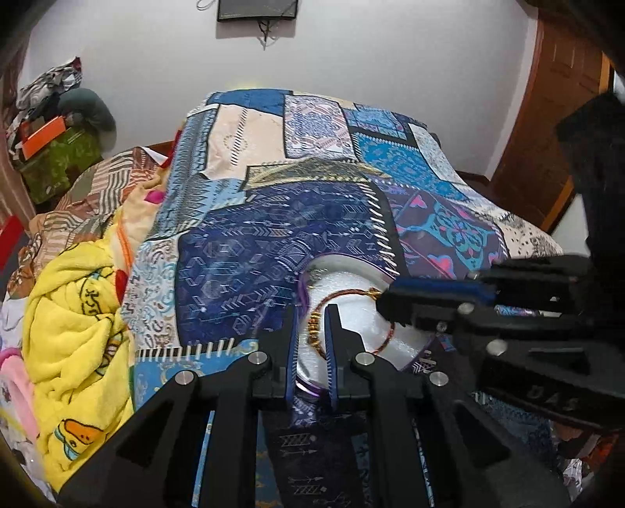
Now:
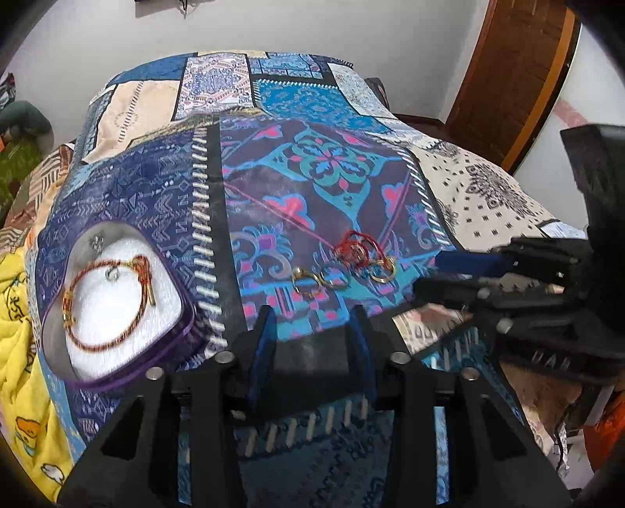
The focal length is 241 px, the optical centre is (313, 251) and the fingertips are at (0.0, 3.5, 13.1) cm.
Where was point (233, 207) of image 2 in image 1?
[410, 260]
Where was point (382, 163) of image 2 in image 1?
[486, 236]
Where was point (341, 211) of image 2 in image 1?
[470, 270]
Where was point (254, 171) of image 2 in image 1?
[420, 234]
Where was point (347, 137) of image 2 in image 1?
[459, 211]
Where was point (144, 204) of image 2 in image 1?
[335, 243]
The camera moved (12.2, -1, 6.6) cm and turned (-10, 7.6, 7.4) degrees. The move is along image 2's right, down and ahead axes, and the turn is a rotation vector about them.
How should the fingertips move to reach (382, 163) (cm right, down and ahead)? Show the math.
In image 1: (486, 236)
Lens distortion: too large to triangulate
Estimated depth ≈ 21.4 cm
Right of the camera ≈ 6.6 cm
Down from the camera ≈ -8.5 cm
From the fingertips = (right, down, depth) − fingertips = (6.6, -8.5, 21.4) − (0.0, 3.5, 13.1) = (6.6, -12.0, 8.3) cm
Would the fingertips close on that exact spot? no
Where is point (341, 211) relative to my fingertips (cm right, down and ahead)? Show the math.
In image 1: (470, 270)
Lens distortion: too large to triangulate
Estimated depth ≈ 18.3 cm
Right of the camera = (x − centre x) × depth ÷ focal length = (341 − 313) × 18.3 ÷ 241 = 2.1 cm
Down from the camera = (y − centre y) × depth ÷ focal length = (211 − 251) × 18.3 ÷ 241 = -3.0 cm
From the fingertips = (right, down, depth) − fingertips = (2.1, -3.0, 18.3) − (0.0, 3.5, 13.1) = (2.1, -6.5, 5.2) cm
Would the fingertips close on that exact spot? no
